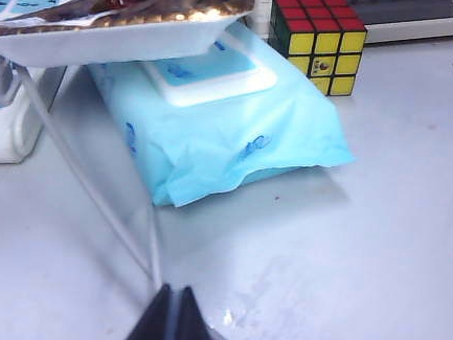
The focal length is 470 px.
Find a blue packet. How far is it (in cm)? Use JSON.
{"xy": [198, 151], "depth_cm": 23.9}
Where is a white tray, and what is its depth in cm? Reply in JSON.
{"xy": [165, 40], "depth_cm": 21.7}
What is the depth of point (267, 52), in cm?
31.1
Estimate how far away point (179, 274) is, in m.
0.233
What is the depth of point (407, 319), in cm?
21.8
